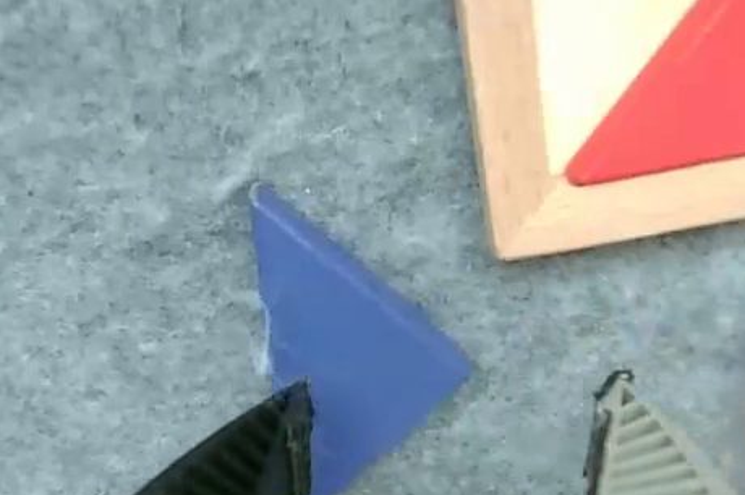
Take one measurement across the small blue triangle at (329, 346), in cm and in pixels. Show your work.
Physical size ≈ 3.0 cm
Edges: (270, 355), (438, 330)
Size in pixels = √((438 − 270)² + (355 − 330)²) = 170 px
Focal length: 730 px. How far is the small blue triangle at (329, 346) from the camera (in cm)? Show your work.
Distance from the camera = focal length × physical size / size in pixels = 730 × 3.0 / 170 = 12.9 cm
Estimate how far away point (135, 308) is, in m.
0.131
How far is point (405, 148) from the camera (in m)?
0.118
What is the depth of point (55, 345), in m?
0.134
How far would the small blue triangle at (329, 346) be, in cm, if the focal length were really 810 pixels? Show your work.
Distance from the camera = focal length × physical size / size in pixels = 810 × 3.0 / 170 = 14.3 cm
